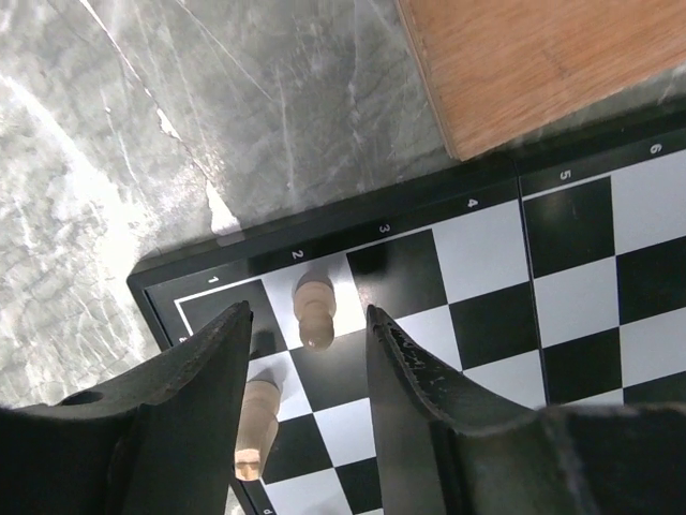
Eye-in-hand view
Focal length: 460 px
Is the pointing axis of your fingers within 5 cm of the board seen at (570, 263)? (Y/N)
N.
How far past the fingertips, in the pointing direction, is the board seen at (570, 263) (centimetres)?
2.7 cm.
